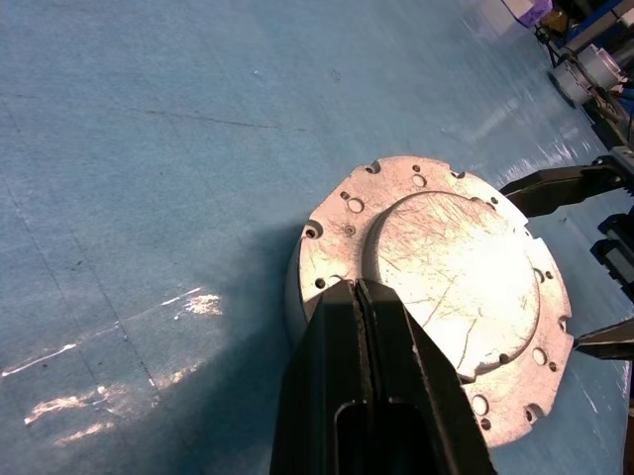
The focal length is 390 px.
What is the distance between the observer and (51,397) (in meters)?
0.092

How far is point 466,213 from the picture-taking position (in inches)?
5.25

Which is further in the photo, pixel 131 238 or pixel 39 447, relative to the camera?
pixel 131 238

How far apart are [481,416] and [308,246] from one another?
0.217 ft

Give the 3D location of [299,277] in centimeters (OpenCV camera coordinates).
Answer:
(-0.4, 1.1, 10.9)

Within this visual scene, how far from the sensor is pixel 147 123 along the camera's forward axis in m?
0.145

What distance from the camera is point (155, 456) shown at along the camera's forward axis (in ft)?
0.323

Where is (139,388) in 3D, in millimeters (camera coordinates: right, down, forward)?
(-47, 40, 104)

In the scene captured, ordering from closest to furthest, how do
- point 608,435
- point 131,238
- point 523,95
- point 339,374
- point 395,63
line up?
point 339,374 < point 131,238 < point 608,435 < point 395,63 < point 523,95

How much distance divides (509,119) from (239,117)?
1.141 feet

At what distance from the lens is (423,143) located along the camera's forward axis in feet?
0.884

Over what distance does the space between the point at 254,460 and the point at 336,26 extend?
0.897 ft

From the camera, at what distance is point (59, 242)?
0.358 feet

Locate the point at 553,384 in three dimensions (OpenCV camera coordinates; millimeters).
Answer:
(72, 44, 117)

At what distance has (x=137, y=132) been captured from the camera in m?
0.141

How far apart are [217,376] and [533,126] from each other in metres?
0.479

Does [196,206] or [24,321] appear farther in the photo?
[196,206]

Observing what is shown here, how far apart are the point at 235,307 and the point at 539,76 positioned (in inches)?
26.75

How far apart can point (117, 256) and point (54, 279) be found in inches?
0.68

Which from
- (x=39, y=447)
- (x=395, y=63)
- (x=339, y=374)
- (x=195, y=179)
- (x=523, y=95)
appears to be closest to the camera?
(x=339, y=374)

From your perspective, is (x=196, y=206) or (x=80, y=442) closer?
(x=80, y=442)

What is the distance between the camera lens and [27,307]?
0.098 metres

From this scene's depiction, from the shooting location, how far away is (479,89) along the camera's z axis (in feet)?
1.321
